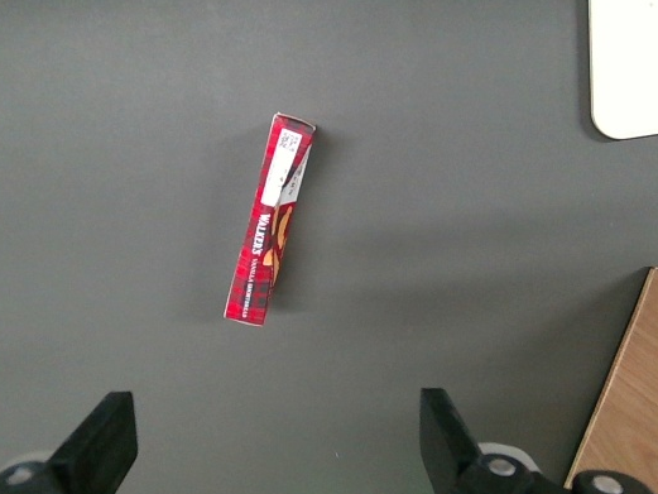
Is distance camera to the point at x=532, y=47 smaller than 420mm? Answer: no
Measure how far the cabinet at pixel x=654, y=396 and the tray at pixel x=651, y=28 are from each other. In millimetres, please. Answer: Close to 393mm.
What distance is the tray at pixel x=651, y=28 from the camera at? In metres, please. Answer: I'd estimate 0.525m.
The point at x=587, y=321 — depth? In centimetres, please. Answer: That's 61.0cm.
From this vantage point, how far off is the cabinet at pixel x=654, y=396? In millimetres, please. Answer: About 543mm.
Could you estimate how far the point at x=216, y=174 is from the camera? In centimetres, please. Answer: It's 55.9cm away.
